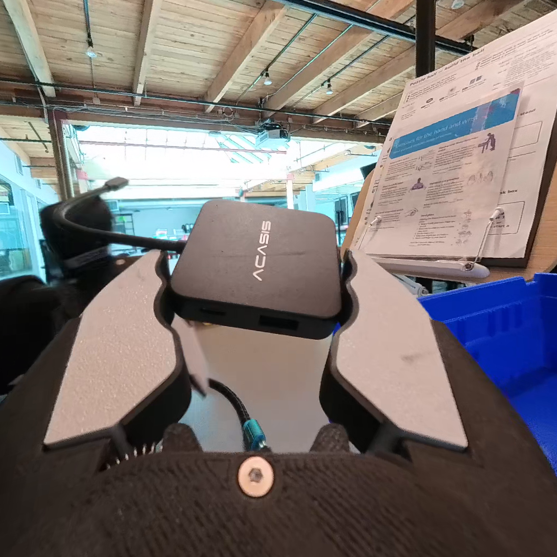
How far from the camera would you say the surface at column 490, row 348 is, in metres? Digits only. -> 0.307
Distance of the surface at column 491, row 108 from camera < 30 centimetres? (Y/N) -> N
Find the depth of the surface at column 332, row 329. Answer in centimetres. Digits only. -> 10.8
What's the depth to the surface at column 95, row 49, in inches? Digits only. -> 141.6
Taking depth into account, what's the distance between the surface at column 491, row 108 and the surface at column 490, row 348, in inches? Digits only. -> 15.8
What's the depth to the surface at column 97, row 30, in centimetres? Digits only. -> 328.6
